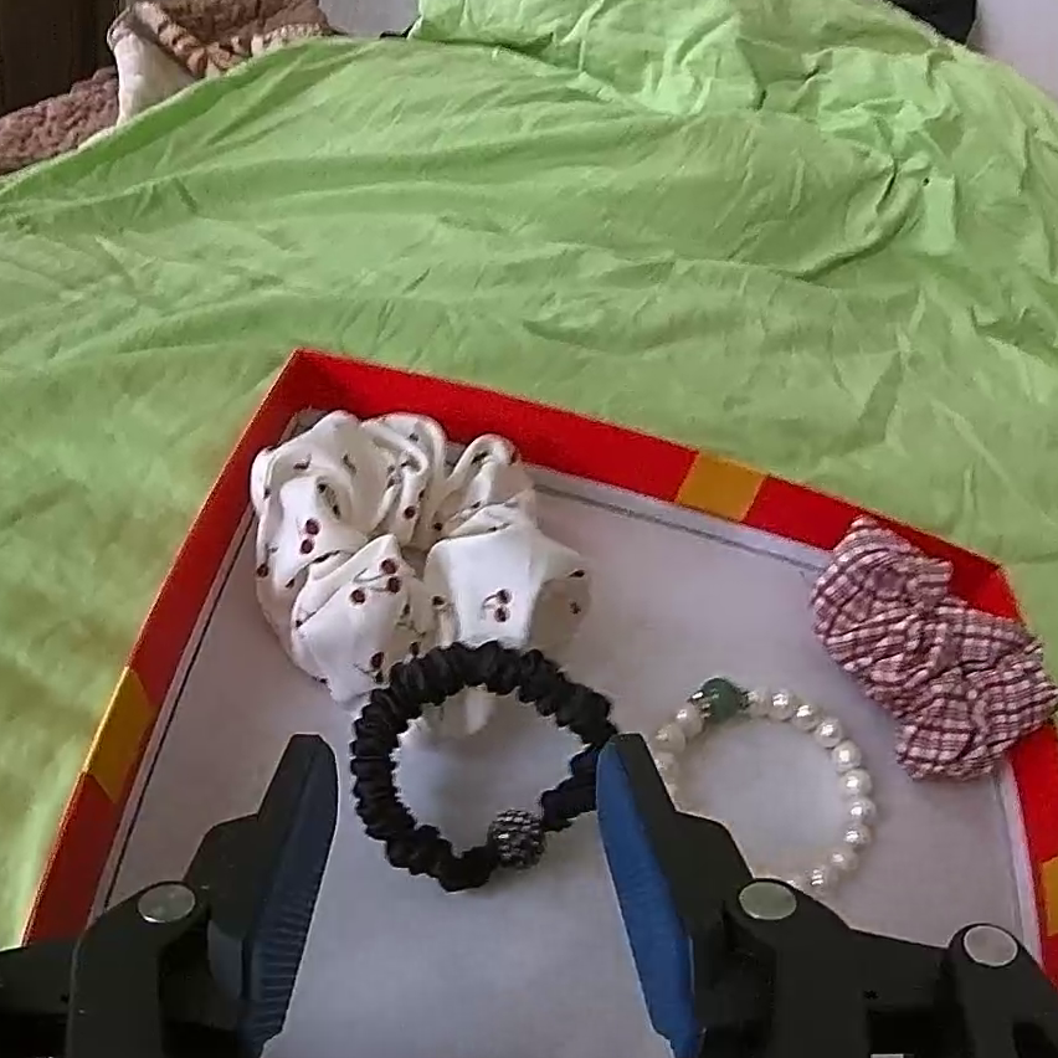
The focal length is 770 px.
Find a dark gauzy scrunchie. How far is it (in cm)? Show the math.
Pixel: (513, 672)
Opposite edges: (385, 846), (560, 670)
Size in the image = sqrt((560 - 385)^2 + (846 - 670)^2) = 248 px
Real size ≈ 5.3 cm
Distance from the camera = focal length * real size / size in the image = 770 * 5.3 / 248 = 16.5 cm
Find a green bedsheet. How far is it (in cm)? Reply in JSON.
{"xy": [548, 139], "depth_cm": 36.7}
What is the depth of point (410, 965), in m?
0.145
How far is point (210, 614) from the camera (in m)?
0.186
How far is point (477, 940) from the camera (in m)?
0.152
